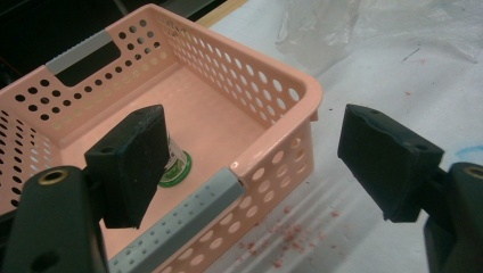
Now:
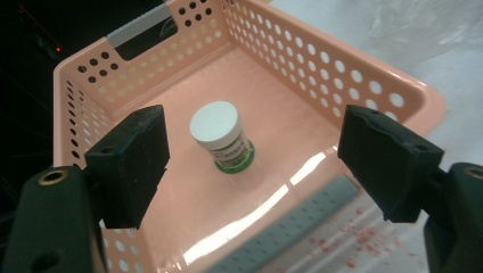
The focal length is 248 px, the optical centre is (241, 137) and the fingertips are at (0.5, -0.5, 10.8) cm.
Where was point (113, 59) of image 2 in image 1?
[54, 86]
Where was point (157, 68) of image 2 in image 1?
[104, 92]
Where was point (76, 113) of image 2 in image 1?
[10, 142]
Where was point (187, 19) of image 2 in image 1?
[129, 43]
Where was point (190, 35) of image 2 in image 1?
[135, 58]
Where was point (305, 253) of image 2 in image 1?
[235, 258]
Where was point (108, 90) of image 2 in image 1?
[52, 117]
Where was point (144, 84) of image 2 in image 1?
[91, 109]
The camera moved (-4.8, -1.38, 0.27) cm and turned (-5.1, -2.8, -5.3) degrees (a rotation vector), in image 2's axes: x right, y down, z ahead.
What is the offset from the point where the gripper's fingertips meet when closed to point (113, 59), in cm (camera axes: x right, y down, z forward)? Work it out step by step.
Same point in image 1: (54, 86)
Lens distortion: small
With the camera's turn undone = (54, 86) rotated by (5.1, 2.8, 5.3) degrees = (74, 48)
Parallax in x = 74 - 113 = -39 px
Pixels from centre = 74 - 241 = -167 px
Depth = (focal length · move right - pixels from centre · move ahead) / parallax = (248 · (-4.8) - (-167) · 0.27) / (-39) = (-1190.4 - (-45.09)) / (-39) = -1145.31 / (-39) = 29.4 cm
Right of the camera ≈ -15.4 cm
Down from the camera ≈ -9.3 cm
From the fingertips = (right, down, depth) - fingertips = (-15.4, -9.3, 29.4) - (0.5, -0.5, 10.8) = (-15.9, -8.8, 18.6) cm
If I closed now, would that point be between the fingertips? no
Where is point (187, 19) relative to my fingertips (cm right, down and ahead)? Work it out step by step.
Same point in image 1: (129, 43)
Lens distortion: small
With the camera's turn undone = (129, 43) rotated by (5.1, 2.8, 5.3) degrees = (149, 9)
Parallax in x = 149 - 187 = -38 px
Pixels from centre = 149 - 241 = -92 px
Depth = (focal length · move right - pixels from centre · move ahead) / parallax = (248 · (-4.8) - (-92) · 0.27) / (-38) = (-1190.4 - (-24.84)) / (-38) = -1165.56 / (-38) = 30.7 cm
Right of the camera = (x - centre x) · depth / focal length = (187 - 241) · 30.7 / 248 = -6.7 cm
Down from the camera = (y - centre y) · depth / focal length = (19 - 137) · 30.7 / 248 = -14.6 cm
From the fingertips = (right, down, depth) - fingertips = (-6.7, -14.6, 30.7) - (0.5, -0.5, 10.8) = (-7.2, -14.1, 19.9) cm
If I closed now, would that point be between the fingertips? no
